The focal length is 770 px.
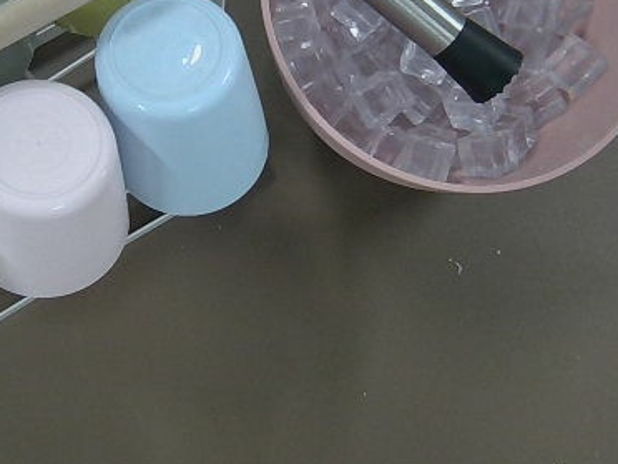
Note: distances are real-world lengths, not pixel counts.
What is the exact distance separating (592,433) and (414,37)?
246mm

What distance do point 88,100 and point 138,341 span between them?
0.175 metres

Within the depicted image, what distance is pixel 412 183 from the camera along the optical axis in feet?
1.183

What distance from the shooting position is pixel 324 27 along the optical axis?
40.5cm

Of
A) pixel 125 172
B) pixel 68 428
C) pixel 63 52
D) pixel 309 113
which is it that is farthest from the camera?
pixel 63 52

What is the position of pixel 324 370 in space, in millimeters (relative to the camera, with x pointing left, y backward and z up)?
(-8, -434, -77)

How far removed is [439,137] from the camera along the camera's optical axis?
414mm

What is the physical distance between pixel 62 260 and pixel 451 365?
9.43 inches

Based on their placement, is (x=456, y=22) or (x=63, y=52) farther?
(x=63, y=52)

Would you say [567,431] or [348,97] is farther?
[567,431]

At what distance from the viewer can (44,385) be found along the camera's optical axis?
1.339 ft

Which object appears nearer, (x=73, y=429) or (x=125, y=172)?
(x=125, y=172)

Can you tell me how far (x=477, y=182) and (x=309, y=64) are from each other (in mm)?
105

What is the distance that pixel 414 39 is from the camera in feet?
1.241

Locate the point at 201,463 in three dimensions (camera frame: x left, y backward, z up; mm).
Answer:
(58, -415, -125)

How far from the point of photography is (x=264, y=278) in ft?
1.432

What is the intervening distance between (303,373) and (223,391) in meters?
0.045

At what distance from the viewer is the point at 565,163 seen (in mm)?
373

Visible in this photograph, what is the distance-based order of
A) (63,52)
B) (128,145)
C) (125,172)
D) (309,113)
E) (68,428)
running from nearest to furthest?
(128,145) → (125,172) → (309,113) → (68,428) → (63,52)

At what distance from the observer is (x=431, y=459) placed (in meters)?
0.436

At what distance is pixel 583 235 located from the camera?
1.544 feet

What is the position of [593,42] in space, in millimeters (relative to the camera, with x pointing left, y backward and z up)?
(-153, -431, 102)

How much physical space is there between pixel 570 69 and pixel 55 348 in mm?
314
